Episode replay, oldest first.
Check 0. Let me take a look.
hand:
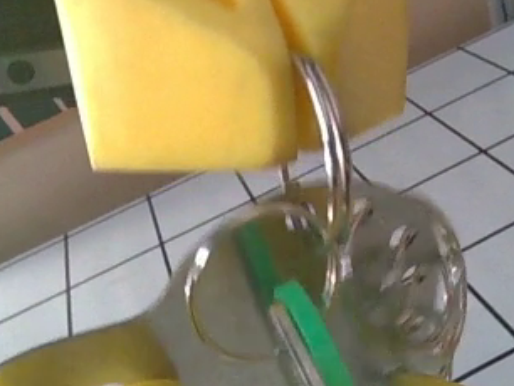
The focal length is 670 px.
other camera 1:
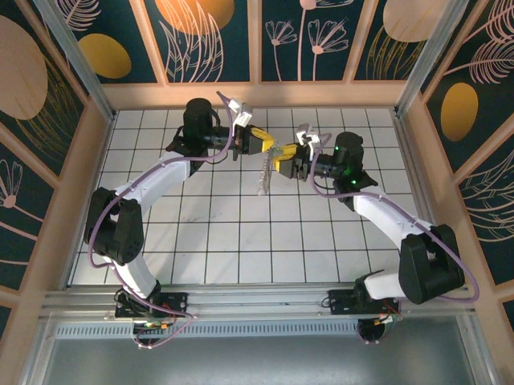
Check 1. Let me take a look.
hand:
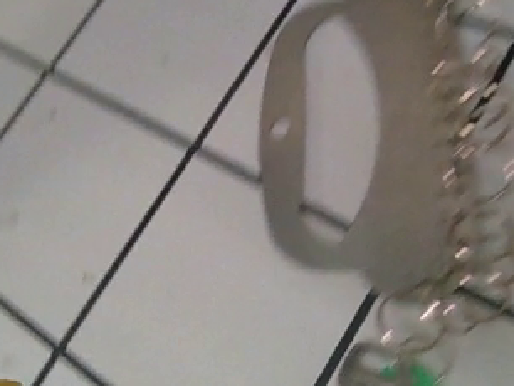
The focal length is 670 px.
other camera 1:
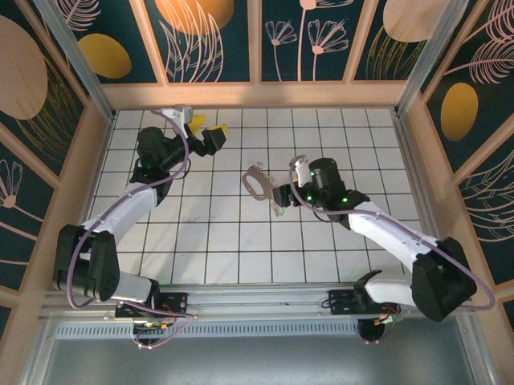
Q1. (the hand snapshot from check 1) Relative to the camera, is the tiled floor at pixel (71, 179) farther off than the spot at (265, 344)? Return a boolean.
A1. true

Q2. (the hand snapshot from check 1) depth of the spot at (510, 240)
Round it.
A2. The spot at (510, 240) is at a depth of 23 centimetres.

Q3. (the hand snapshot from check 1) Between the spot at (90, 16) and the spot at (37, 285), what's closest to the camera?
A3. Out of the spot at (90, 16) and the spot at (37, 285), closest to the camera is the spot at (37, 285).

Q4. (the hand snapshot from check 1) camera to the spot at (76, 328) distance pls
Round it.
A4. The distance from the camera to the spot at (76, 328) comes out to 28 centimetres.

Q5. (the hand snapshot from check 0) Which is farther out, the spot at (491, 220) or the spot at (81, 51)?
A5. Depth comparison of the spot at (491, 220) and the spot at (81, 51): the farther is the spot at (491, 220).

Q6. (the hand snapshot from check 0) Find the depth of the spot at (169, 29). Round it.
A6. Relative to the camera, the spot at (169, 29) sits at a depth of 8 centimetres.

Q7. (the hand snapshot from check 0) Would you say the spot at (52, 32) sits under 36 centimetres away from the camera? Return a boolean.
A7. true

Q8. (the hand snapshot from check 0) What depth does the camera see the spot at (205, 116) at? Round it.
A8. The camera sees the spot at (205, 116) at a depth of 8 centimetres.

